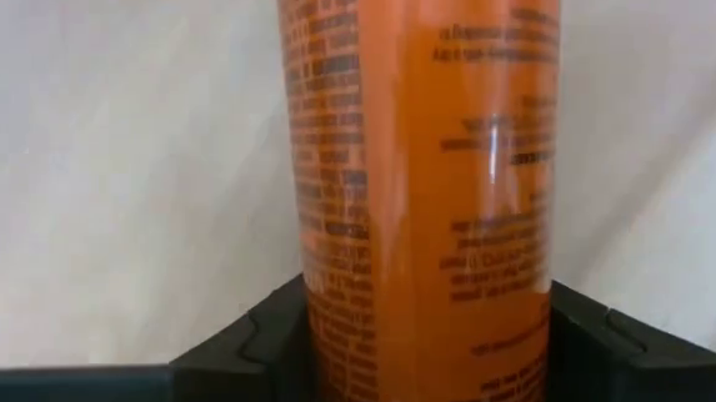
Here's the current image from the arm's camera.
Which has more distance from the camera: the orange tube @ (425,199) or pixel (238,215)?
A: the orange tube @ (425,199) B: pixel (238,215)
B: pixel (238,215)
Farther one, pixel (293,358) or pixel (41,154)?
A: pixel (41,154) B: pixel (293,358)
A: pixel (41,154)
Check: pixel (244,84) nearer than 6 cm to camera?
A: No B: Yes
A: No
